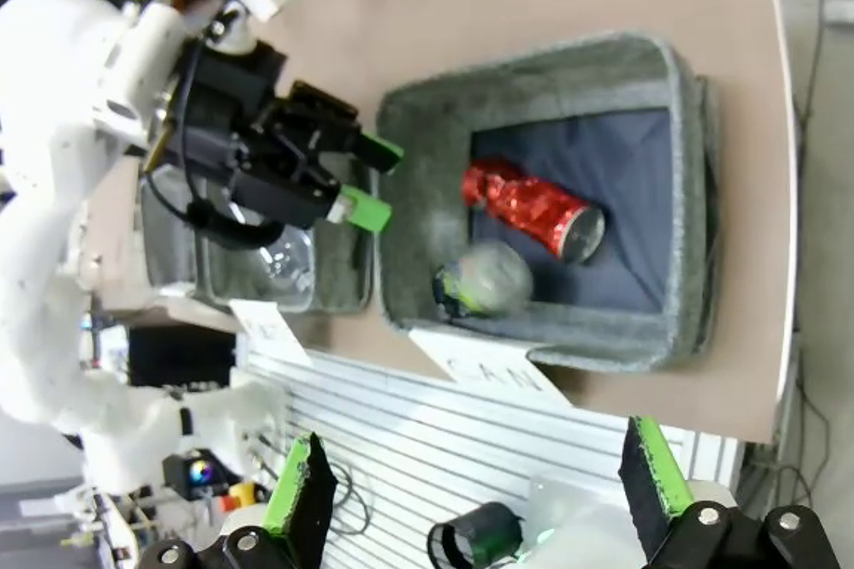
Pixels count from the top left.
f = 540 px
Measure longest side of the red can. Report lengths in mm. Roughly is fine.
about 128 millimeters

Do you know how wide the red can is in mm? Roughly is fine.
about 46 millimeters

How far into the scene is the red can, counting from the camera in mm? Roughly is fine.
about 419 millimeters

